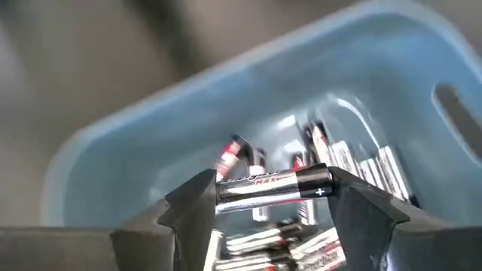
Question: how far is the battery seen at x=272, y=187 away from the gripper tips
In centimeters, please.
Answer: 1.3 cm

